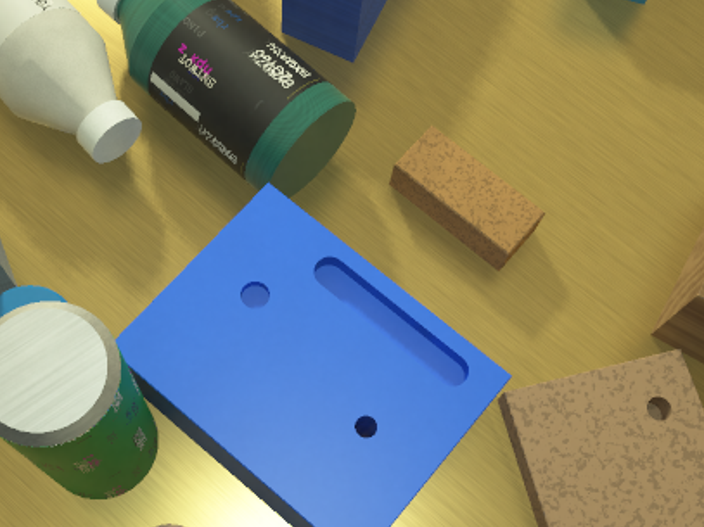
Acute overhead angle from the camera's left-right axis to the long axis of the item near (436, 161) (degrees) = 40
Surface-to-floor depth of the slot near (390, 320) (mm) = 10
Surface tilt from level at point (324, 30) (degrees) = 90
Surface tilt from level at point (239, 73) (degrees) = 11
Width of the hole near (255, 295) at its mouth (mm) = 13
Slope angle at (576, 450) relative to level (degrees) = 0
